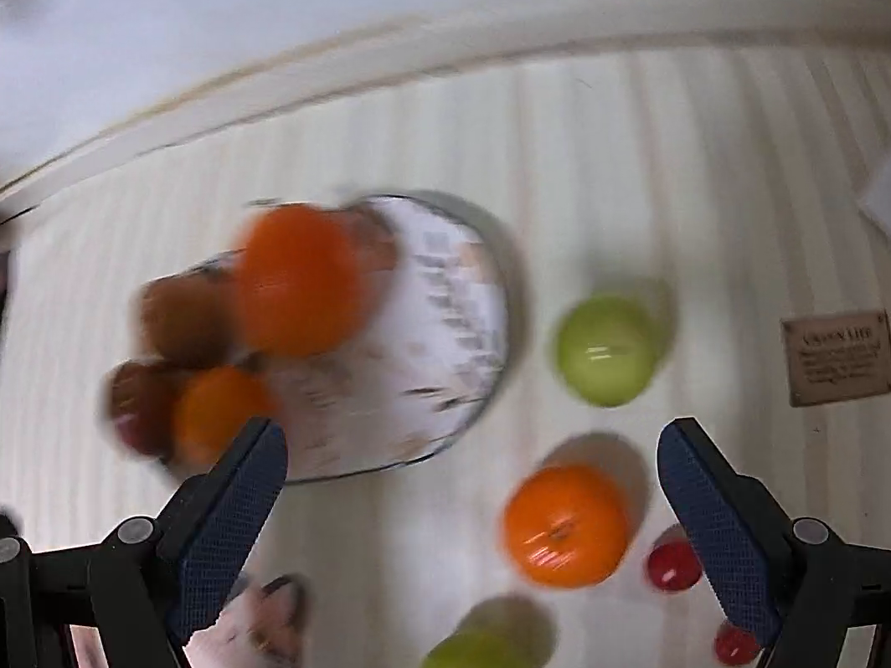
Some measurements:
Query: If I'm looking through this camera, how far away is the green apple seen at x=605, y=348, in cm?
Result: Estimated at 22.1 cm.
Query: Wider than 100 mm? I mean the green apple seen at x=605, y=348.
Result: no
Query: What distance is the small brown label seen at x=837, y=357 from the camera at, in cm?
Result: Its depth is about 23.0 cm.
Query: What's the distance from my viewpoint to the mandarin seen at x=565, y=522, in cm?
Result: It's 20.6 cm away.
